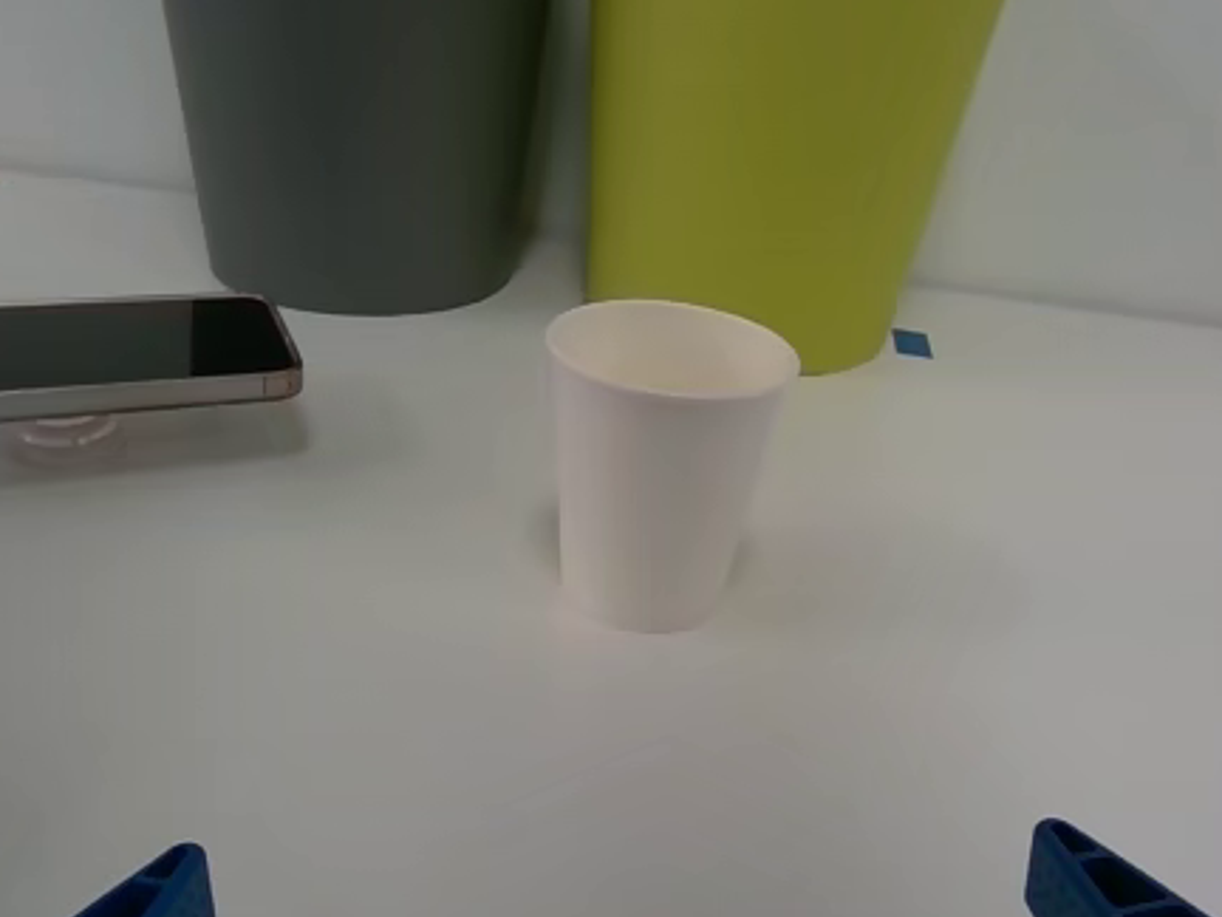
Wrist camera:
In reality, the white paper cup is 59 millimeters wide.
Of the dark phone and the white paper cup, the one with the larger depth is the dark phone.
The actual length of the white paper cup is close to 99 millimeters.
